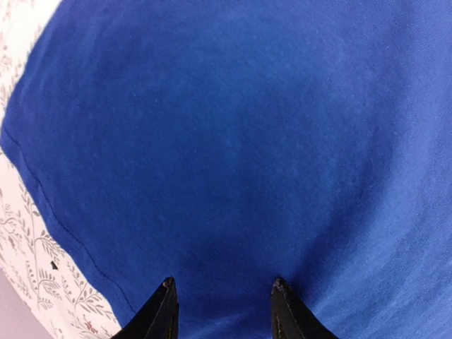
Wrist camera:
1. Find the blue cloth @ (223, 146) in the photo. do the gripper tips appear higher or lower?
Lower.
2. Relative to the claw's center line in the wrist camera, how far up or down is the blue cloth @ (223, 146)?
5.7 centimeters up.
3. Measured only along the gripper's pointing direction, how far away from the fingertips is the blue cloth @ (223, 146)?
Around 1.7 centimeters.
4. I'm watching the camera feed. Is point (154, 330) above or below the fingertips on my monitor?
Below.
